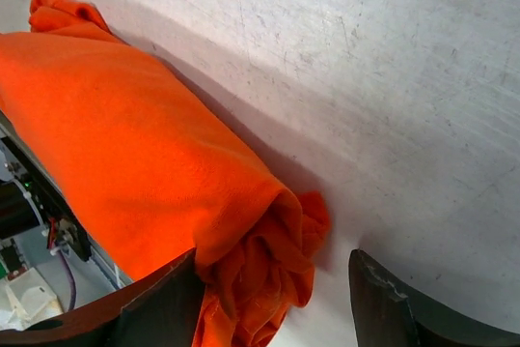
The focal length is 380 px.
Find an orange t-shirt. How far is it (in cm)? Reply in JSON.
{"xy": [129, 140], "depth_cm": 13.8}
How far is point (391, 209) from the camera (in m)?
0.133
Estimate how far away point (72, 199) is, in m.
0.160
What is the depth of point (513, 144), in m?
0.098
